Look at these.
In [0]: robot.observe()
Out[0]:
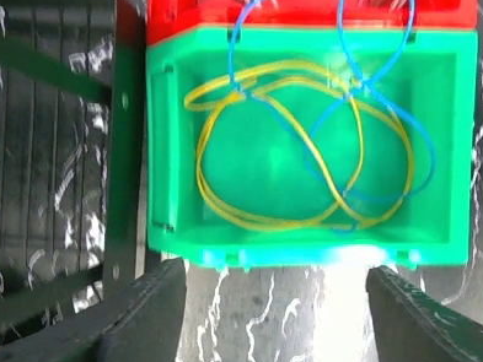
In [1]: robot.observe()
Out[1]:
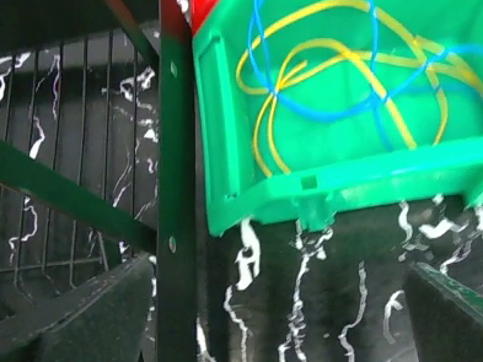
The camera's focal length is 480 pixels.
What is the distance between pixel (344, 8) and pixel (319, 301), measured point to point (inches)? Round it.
6 inches
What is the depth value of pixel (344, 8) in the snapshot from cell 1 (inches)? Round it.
10 inches
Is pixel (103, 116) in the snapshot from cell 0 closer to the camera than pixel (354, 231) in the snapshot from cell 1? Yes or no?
No
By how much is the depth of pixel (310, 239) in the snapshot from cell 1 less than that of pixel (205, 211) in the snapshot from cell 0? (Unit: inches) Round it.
2 inches
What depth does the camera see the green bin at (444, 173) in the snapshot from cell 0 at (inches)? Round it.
10 inches
